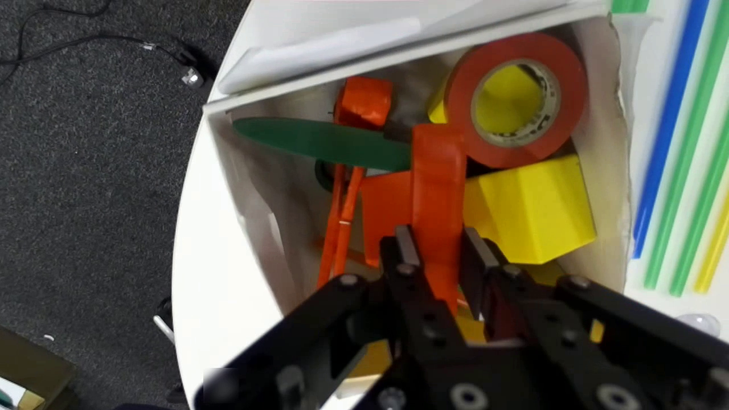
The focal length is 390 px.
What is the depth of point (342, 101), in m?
0.201
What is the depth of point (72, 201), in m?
1.164
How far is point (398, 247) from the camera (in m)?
0.149
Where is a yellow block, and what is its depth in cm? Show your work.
Position in the image: (525, 201)
Edge pixels: (516, 168), (538, 264)
Span in pixels = sqrt((538 - 516)**2 + (264 - 168)**2) = 98 px
Physical span ~ 4.9 cm
Depth = focal length * physical span / span in pixels = 390 * 4.9 / 98 = 19.5 cm
